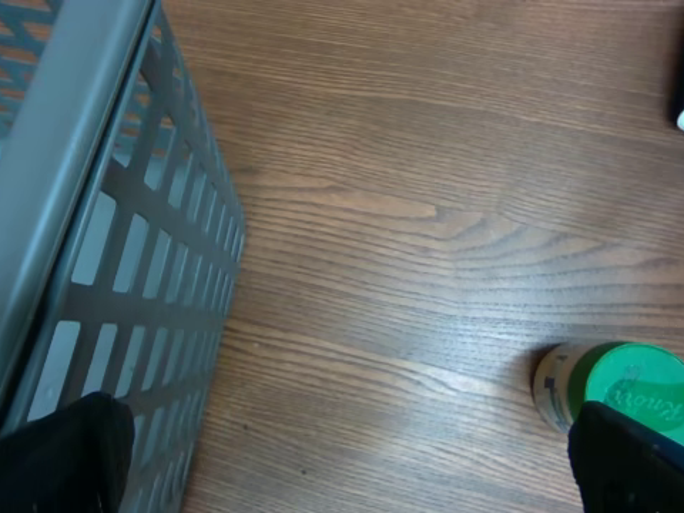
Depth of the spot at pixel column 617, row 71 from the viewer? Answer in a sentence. From where the picture was taken, the spot at pixel column 617, row 71 is about 38.5 cm away.
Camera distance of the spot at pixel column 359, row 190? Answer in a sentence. The spot at pixel column 359, row 190 lies at roughly 37.5 cm from the camera.
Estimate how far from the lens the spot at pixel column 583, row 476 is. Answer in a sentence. Measured from the camera, the spot at pixel column 583, row 476 is 9.0 cm away.
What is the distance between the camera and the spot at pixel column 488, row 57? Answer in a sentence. Measured from the camera, the spot at pixel column 488, row 57 is 39.3 cm away.
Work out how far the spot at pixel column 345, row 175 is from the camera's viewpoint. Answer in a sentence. The spot at pixel column 345, row 175 has a depth from the camera of 37.8 cm.
